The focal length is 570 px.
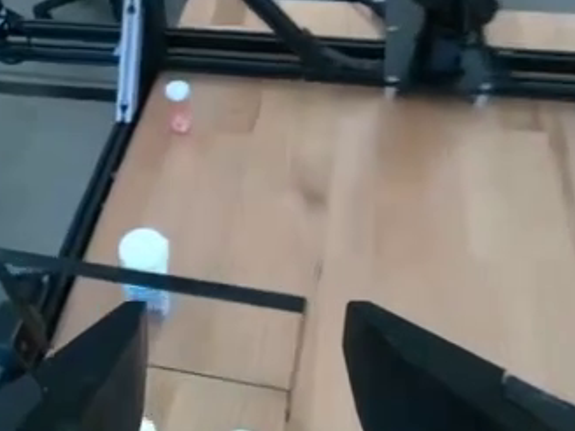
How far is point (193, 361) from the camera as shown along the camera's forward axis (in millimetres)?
488

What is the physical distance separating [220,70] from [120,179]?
0.716ft

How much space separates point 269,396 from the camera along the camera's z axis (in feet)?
1.40

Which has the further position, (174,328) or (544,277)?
(544,277)

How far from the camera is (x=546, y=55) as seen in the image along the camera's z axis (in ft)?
2.49

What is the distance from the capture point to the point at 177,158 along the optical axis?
2.124ft

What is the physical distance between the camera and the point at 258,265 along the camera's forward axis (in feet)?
1.83

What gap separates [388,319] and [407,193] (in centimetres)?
54.1

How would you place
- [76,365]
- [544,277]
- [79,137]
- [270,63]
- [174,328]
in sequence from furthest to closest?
[79,137] → [270,63] → [544,277] → [174,328] → [76,365]

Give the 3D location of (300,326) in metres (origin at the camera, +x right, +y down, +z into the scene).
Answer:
(0.010, 0.101, 0.519)

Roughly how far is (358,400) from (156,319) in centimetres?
43.5

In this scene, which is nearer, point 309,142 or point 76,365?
point 76,365

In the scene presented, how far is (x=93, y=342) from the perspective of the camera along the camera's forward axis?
0.08 meters

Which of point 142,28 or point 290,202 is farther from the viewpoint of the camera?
point 142,28

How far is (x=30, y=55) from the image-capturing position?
738 millimetres

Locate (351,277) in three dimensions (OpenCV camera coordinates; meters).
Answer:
(0.059, 0.060, 0.556)

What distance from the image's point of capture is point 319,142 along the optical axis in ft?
2.20

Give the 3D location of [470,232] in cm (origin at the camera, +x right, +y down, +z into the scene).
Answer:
(17.9, 1.7, 60.0)

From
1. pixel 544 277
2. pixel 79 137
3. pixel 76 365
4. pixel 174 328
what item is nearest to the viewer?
pixel 76 365

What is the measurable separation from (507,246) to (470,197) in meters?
0.07

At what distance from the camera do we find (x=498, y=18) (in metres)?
0.83

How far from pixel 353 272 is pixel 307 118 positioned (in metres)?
0.23

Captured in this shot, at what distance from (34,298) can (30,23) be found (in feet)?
1.56
